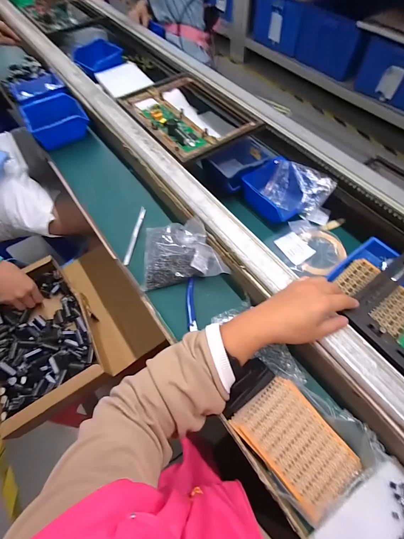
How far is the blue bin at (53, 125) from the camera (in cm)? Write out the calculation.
Edges: (27, 130), (82, 108)
Real span: about 14.5 cm
Span in the image = sqrt((82 - 27)^2 + (130 - 108)^2) = 59 px
Focal length: about 270 px
Distance from the camera = focal length * real span / span in the image = 270 * 14.5 / 59 = 66.4 cm
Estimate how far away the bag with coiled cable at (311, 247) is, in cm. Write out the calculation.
Edges: (266, 245), (343, 246)
Real span: about 15.3 cm
Span in the image = sqrt((343 - 266)^2 + (246 - 245)^2) = 77 px
Distance from the camera = focal length * real span / span in the image = 270 * 15.3 / 77 = 53.6 cm
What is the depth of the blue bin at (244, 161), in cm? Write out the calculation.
Edges: (212, 183), (258, 141)
Real span: about 14.0 cm
Span in the image = sqrt((258 - 212)^2 + (183 - 141)^2) = 62 px
Distance from the camera = focal length * real span / span in the image = 270 * 14.0 / 62 = 61.0 cm
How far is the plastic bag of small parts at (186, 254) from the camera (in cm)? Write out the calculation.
Edges: (144, 286), (228, 268)
Real span: about 14.5 cm
Span in the image = sqrt((228 - 144)^2 + (286 - 268)^2) = 86 px
Distance from the camera = focal length * real span / span in the image = 270 * 14.5 / 86 = 45.5 cm
